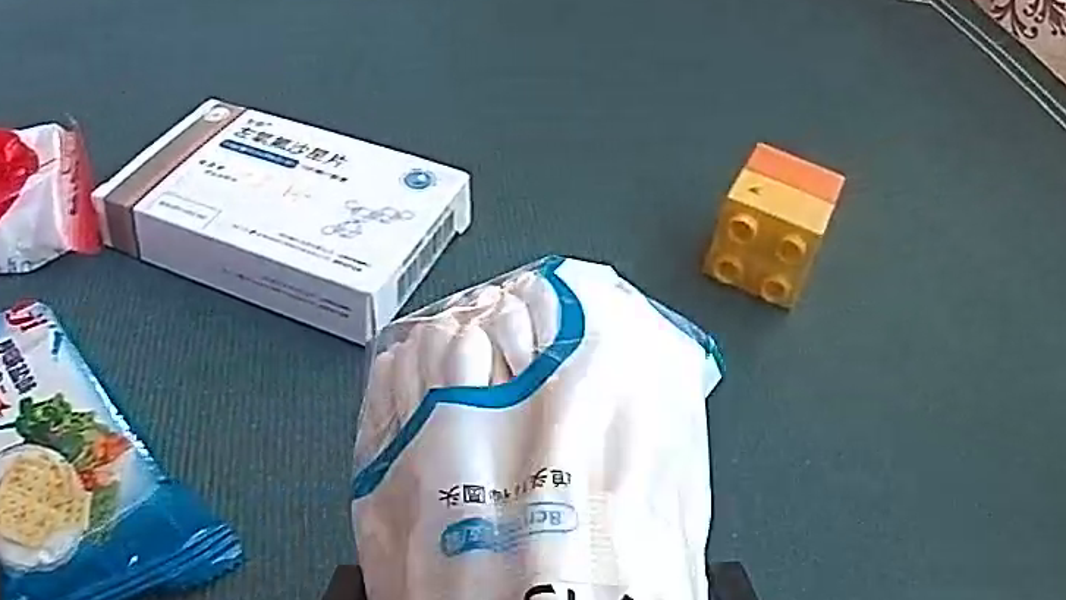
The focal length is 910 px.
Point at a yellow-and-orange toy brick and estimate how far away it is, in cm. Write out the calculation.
Position in the image: (780, 198)
Edge pixels: (721, 204), (819, 244)
Size in the image = √((819 - 721)² + (244 - 204)²) = 106 px
True size ≈ 3.2 cm
Depth = focal length · true size / size in the image = 910 · 3.2 / 106 = 27.5 cm
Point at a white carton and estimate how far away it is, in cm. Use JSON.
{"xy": [308, 225], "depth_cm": 24.9}
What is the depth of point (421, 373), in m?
0.11
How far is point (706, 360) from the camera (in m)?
0.13
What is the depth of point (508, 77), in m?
0.36
